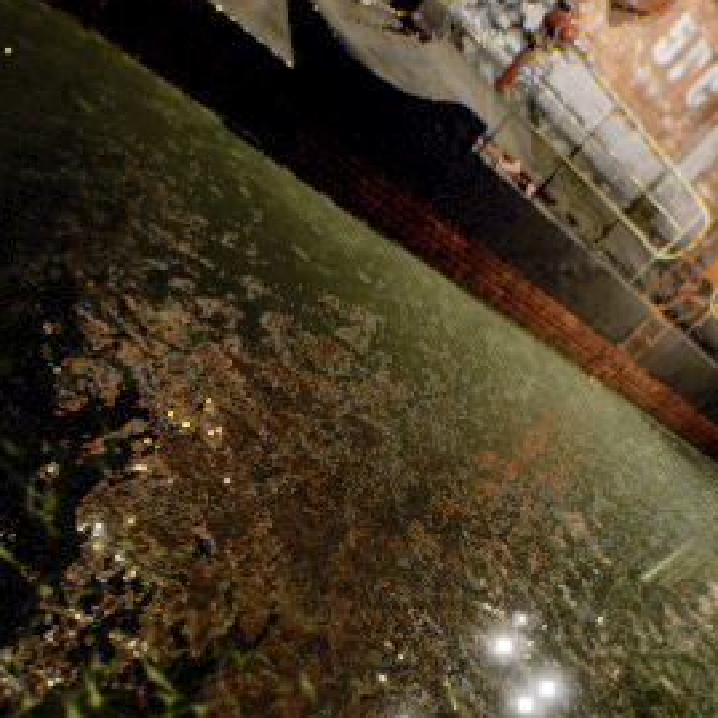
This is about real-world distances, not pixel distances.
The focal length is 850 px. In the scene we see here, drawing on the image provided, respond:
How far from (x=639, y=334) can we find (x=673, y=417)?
8.91ft

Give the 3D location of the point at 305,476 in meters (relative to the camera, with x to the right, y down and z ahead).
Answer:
(-0.71, 1.61, 11.41)

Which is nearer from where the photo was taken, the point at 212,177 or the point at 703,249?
the point at 212,177

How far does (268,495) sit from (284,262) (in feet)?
10.0

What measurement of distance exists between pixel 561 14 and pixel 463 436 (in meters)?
5.34

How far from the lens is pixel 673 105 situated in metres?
12.7

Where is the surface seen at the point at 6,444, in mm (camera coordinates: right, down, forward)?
(-3412, 896, 8604)

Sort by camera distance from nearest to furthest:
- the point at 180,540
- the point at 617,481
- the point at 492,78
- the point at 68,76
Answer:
the point at 68,76 → the point at 180,540 → the point at 492,78 → the point at 617,481

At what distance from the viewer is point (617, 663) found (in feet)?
50.8

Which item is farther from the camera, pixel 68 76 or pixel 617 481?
pixel 617 481

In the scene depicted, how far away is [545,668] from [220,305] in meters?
8.23

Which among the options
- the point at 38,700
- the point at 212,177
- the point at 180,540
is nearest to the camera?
the point at 38,700

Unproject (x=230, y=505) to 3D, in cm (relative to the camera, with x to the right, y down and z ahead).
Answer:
(-154, 181, 1031)

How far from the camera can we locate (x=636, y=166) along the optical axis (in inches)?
520

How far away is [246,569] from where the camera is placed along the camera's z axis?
9963 millimetres

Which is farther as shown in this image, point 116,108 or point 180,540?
point 180,540

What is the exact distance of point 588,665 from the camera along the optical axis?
47.7 ft

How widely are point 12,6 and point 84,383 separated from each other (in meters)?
3.80

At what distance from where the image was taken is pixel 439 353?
1104 cm

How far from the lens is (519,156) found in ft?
36.9

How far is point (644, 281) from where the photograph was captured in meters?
13.0

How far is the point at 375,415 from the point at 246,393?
1.85 meters

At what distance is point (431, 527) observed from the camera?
13.0m
